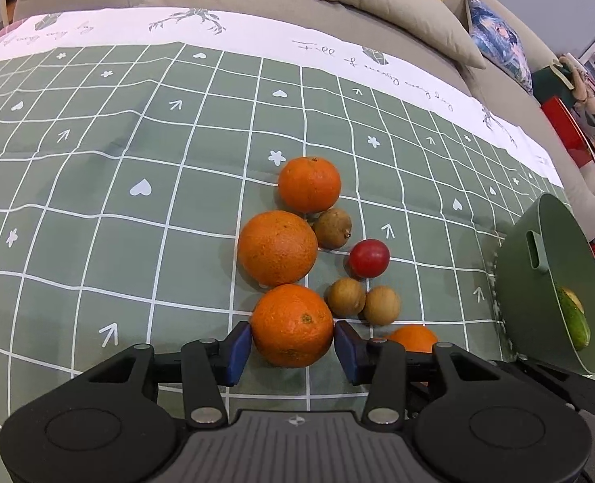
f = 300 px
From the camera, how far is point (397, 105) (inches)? 13.8 in.
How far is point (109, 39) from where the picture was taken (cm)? 26.5 cm.
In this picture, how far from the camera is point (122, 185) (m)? 0.182 m.
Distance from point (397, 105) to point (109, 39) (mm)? 391 mm.
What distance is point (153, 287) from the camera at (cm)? 16.2 cm.
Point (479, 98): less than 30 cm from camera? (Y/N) N.
